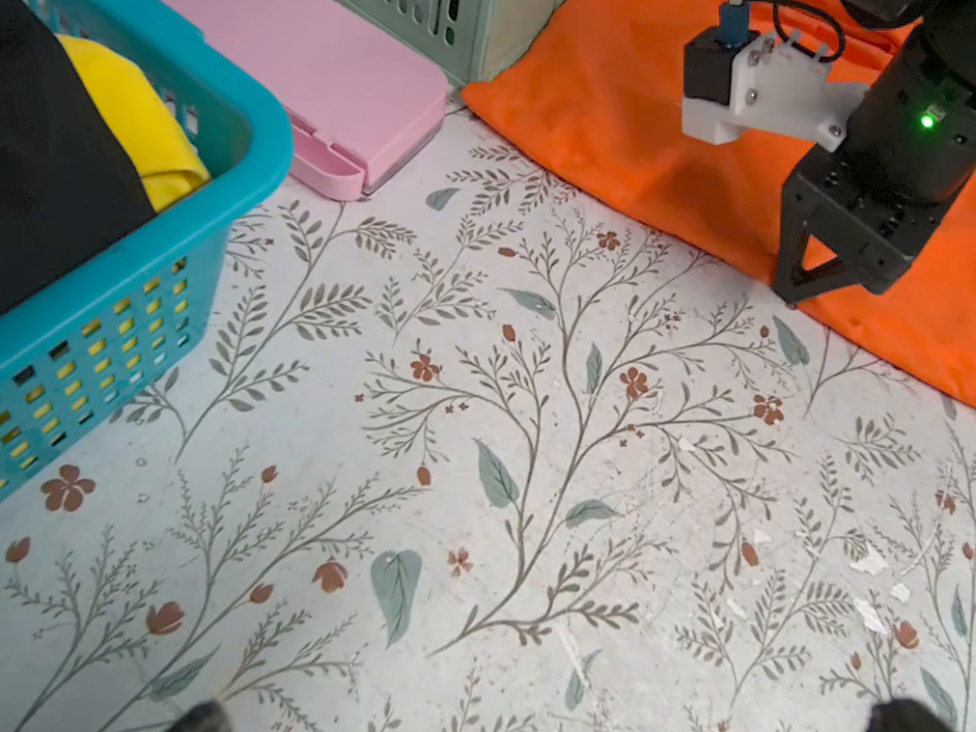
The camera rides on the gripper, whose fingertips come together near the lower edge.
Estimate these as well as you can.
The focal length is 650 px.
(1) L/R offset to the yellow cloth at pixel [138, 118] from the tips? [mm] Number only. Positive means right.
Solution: -127
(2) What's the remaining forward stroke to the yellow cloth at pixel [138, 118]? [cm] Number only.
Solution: 15.0
